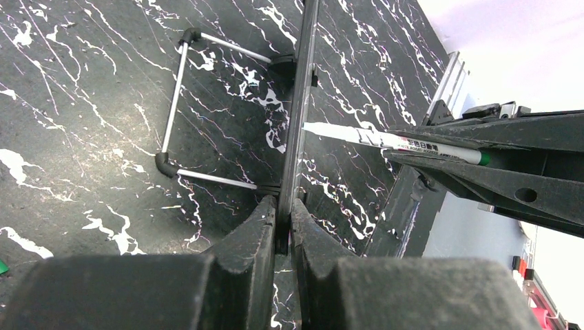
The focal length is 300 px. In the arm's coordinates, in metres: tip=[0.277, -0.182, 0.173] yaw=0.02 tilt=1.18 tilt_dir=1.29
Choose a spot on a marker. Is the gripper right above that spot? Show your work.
Marker: pixel (351, 134)
Spot straight below the gripper: (180, 214)
Offset right in the image ≈ 0.055 m
Offset up in the image ≈ 0.048 m
Image right, in the arm's axes = (cos(yaw), sin(yaw)) = (cos(0.02), sin(0.02)) = (1.000, 0.020)
Image up, in the arm's axes = (-sin(yaw), cos(yaw)) = (-0.020, 1.000)
Move = offset right × image right + offset up × image up = 0.055 × (1.000, 0.020) + 0.048 × (-0.020, 1.000) = (0.054, 0.049) m
Target = tip + move = (0.277, -0.182) + (0.054, 0.049) = (0.331, -0.133) m
Length of the move = √(0.054² + 0.049²) = 0.073 m
Lined up (within 0.02 m)? 0.073 ≥ 0.02, so no
